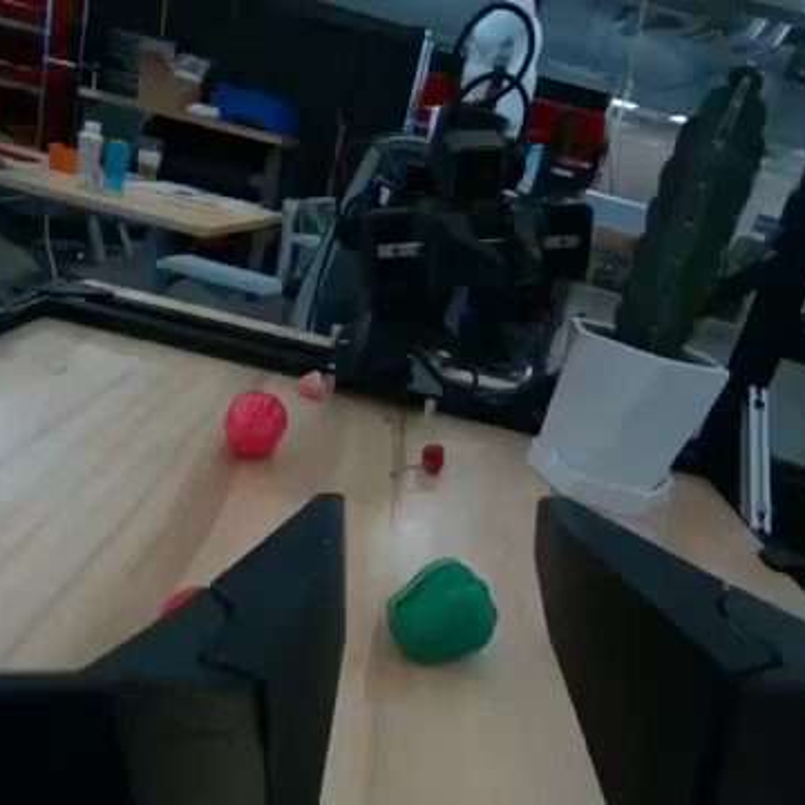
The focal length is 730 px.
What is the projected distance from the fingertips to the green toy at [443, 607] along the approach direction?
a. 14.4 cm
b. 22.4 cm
b. 22.4 cm
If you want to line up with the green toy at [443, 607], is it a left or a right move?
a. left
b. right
b. right
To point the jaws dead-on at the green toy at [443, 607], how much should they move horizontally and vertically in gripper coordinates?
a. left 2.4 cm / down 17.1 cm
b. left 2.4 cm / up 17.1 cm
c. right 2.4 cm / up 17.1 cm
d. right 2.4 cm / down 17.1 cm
d. right 2.4 cm / down 17.1 cm
